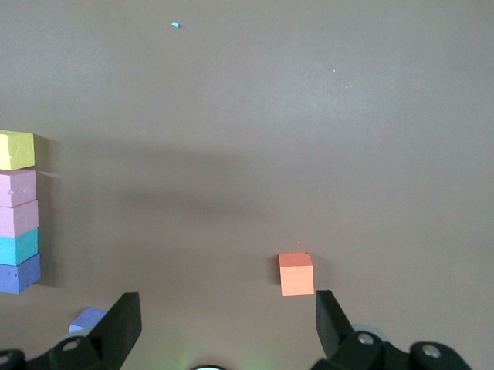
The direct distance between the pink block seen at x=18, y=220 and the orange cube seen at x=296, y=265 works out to fifty-three centimetres.
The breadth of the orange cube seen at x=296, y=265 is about six centimetres.
